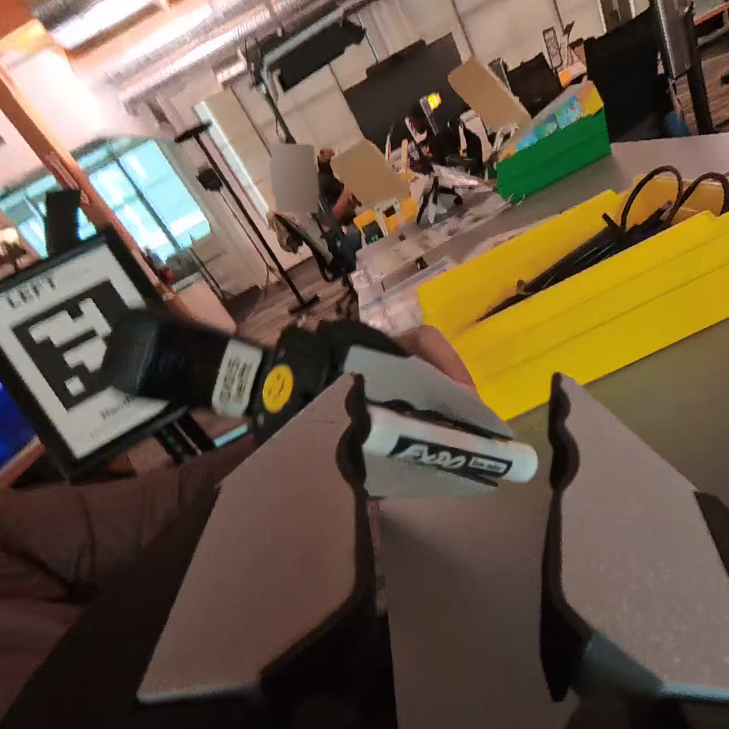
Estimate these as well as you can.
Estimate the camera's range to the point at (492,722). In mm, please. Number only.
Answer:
237
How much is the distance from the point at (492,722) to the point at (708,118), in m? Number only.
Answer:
1.998
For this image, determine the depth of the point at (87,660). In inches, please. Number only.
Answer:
2.7
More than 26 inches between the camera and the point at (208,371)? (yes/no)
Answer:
No.
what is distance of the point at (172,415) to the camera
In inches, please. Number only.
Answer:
34.3
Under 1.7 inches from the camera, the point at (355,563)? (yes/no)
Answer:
No.
